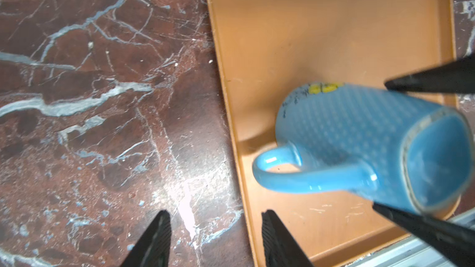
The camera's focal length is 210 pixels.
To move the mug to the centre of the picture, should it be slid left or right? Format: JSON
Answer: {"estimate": "left"}
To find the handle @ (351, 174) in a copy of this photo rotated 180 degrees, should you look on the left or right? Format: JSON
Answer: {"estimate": "left"}
